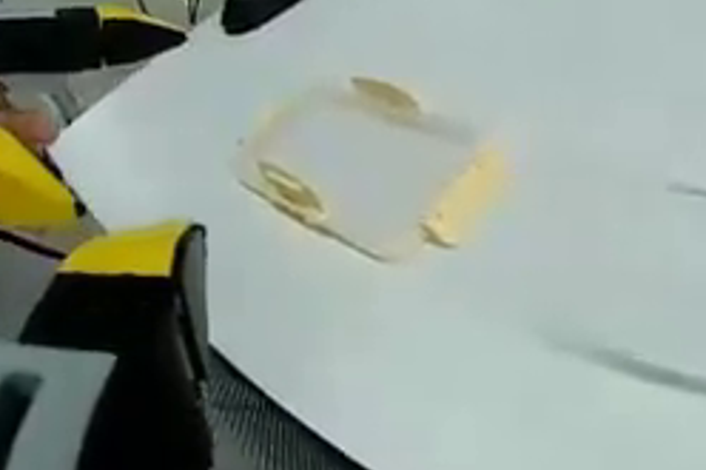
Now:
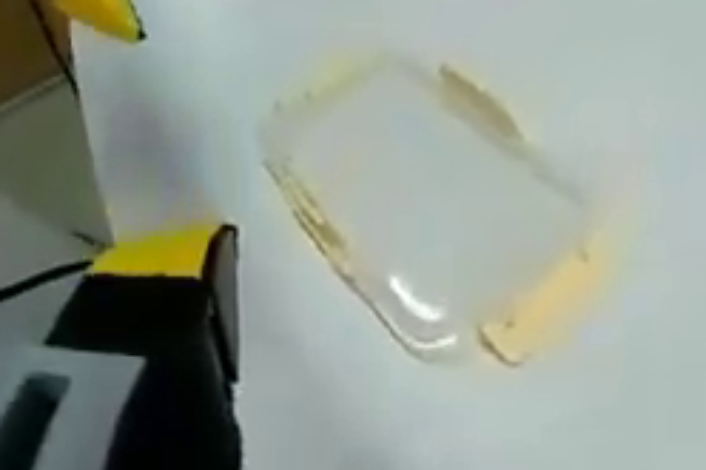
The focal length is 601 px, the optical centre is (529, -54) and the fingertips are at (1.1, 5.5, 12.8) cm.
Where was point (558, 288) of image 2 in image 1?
[467, 189]
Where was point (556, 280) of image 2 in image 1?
[464, 184]
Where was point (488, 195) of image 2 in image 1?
[407, 153]
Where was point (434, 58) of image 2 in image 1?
[347, 77]
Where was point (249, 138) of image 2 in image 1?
[225, 174]
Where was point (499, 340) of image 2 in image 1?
[438, 229]
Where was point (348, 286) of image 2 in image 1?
[324, 234]
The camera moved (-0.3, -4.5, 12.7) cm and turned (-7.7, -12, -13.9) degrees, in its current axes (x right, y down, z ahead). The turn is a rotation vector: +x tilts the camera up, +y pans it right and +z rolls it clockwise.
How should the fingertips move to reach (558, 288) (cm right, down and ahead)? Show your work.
Same point in image 1: (467, 189)
Lens distortion: too large to triangulate
Depth ≈ 21.0 cm
Right of the camera ≈ 1.2 cm
Down from the camera ≈ 13.5 cm
From the fingertips = (right, down, depth) - fingertips = (1.2, 13.5, 21.0) - (1.1, 5.5, 12.8) = (0.1, 8.0, 8.2) cm
Between the fingers? no
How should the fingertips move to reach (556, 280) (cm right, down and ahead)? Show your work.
Same point in image 1: (464, 184)
Lens distortion: too large to triangulate
Depth ≈ 21.1 cm
Right of the camera ≈ 1.1 cm
Down from the camera ≈ 13.2 cm
From the fingertips = (right, down, depth) - fingertips = (1.1, 13.2, 21.1) - (1.1, 5.5, 12.8) = (0.0, 7.7, 8.3) cm
Between the fingers? no
